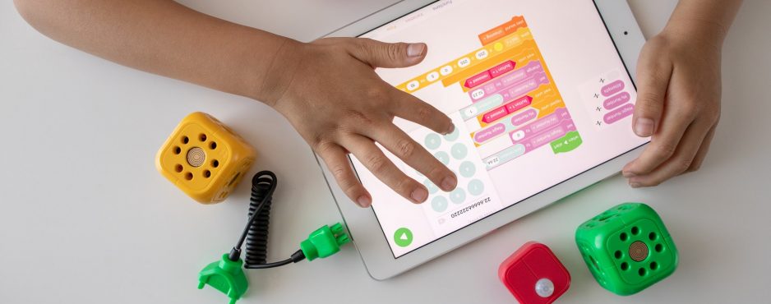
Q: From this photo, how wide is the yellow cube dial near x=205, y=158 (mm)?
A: ~58 millimetres
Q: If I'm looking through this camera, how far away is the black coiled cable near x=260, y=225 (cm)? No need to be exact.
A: ~56 centimetres
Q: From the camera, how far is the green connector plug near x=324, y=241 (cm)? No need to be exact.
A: ~55 centimetres
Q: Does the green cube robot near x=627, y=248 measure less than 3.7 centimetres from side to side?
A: nope
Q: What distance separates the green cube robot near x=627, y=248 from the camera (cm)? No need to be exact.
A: ~54 centimetres
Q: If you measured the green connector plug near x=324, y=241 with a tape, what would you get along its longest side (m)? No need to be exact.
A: ~0.03 metres
